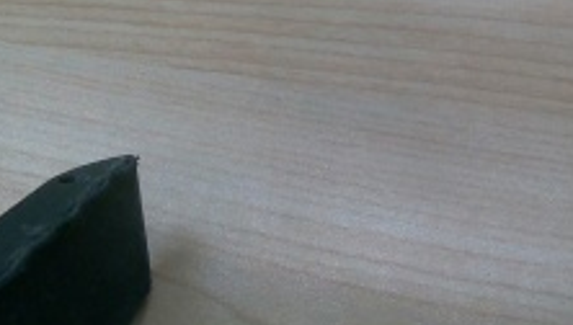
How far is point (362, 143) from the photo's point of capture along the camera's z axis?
0.107 metres

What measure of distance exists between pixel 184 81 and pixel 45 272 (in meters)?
0.060

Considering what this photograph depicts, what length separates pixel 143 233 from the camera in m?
0.087

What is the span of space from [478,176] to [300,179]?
0.033m

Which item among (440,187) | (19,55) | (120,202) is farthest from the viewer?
(19,55)

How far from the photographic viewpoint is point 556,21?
0.370ft

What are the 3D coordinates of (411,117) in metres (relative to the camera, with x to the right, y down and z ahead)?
(0.025, -0.009, 0.108)

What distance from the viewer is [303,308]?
0.314 ft

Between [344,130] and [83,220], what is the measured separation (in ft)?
0.172

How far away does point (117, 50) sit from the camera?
0.407 ft

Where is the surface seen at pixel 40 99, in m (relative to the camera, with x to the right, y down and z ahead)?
(-0.049, -0.013, 0.121)

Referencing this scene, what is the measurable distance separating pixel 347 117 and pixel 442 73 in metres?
0.022

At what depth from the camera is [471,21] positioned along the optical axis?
115 mm

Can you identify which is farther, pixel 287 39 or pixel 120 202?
pixel 287 39

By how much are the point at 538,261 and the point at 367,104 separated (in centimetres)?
4.3

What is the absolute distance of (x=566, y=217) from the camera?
9.5cm

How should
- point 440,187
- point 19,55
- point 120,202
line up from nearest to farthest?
point 120,202 → point 440,187 → point 19,55

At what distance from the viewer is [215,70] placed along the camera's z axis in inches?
4.67

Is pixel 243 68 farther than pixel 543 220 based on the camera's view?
Yes

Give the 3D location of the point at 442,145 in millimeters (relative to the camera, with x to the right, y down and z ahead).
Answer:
(30, -3, 104)

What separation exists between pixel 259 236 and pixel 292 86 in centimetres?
3.2

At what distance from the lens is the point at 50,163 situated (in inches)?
4.51

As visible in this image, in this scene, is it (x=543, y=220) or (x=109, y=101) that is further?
(x=109, y=101)
